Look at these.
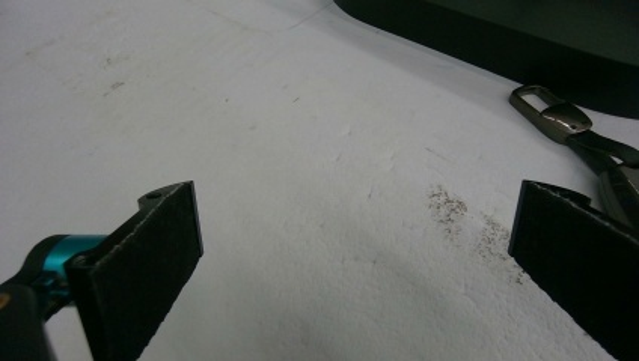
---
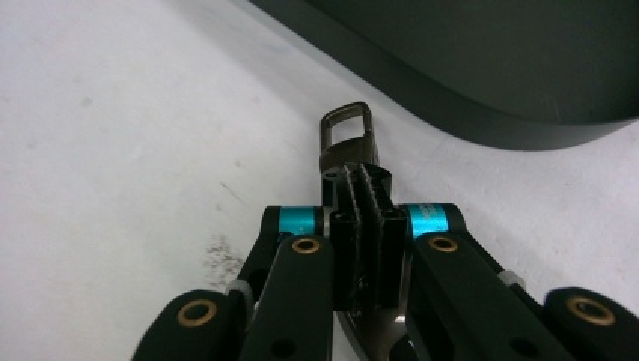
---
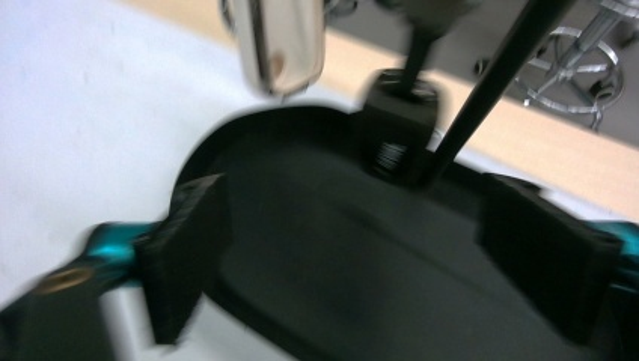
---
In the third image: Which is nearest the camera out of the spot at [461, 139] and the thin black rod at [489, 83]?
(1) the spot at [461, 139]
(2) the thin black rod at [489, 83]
2
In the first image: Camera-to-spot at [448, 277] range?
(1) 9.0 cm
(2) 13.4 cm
2
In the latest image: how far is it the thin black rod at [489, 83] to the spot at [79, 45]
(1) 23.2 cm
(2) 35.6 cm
2
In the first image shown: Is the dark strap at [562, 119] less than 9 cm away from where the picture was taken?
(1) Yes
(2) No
2
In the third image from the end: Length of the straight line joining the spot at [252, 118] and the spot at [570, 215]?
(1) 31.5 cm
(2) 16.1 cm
2
